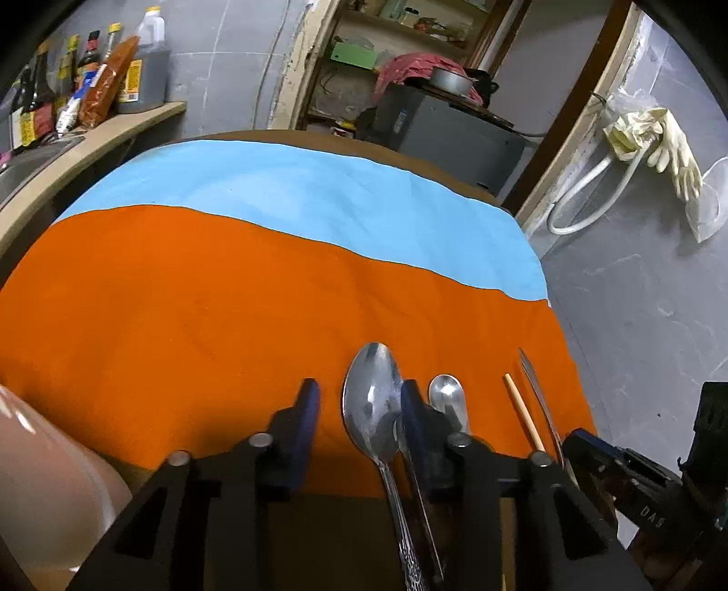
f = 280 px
[INFO] camera-to-pixel (418,380) distance: 14.7 cm
[INFO] large spoon position in the image: (371,405)
[INFO] depth to pixel (216,209): 16.0 cm
[INFO] chopstick pixel: (523,416)
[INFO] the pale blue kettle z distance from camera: no pale blue kettle in view
[INFO] real distance the smaller spoon at (448,400) to pixel (279,332): 9.5 cm
